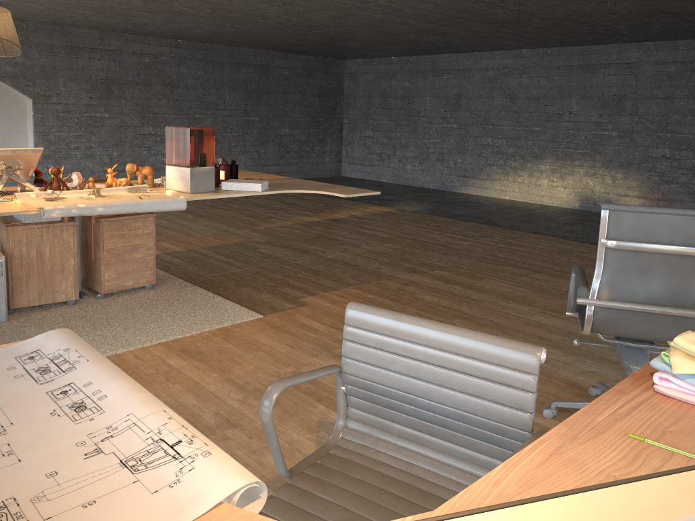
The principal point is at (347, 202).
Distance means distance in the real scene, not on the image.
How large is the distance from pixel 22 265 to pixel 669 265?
3561mm

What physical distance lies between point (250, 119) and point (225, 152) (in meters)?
0.86

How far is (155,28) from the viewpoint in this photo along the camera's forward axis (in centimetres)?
910

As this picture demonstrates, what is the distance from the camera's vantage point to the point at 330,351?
336 centimetres

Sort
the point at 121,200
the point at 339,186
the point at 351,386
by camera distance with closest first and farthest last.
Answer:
the point at 351,386 < the point at 121,200 < the point at 339,186

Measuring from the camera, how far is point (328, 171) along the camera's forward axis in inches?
530

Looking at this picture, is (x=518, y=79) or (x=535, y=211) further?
(x=518, y=79)

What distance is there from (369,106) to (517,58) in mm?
3613

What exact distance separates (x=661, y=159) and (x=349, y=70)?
6807mm

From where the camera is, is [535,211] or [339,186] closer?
[339,186]

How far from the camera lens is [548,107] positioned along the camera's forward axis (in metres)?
9.98

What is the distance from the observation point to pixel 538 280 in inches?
197

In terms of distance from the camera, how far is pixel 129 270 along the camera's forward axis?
4.20 meters

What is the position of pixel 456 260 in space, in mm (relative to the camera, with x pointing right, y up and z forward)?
(1018, -547, 5597)

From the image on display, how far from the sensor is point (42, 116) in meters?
9.20

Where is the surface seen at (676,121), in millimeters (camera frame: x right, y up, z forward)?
(4715, 1156, 8590)

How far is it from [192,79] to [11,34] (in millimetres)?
7497

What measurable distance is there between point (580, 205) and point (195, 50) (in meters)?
7.19

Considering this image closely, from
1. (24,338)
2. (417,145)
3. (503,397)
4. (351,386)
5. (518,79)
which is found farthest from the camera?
(417,145)

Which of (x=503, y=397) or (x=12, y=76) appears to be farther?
(x=12, y=76)

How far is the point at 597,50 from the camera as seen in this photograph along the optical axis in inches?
367

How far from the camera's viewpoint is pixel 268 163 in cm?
1227

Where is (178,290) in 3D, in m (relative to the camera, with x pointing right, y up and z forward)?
(-1.23, -0.64, 4.36)
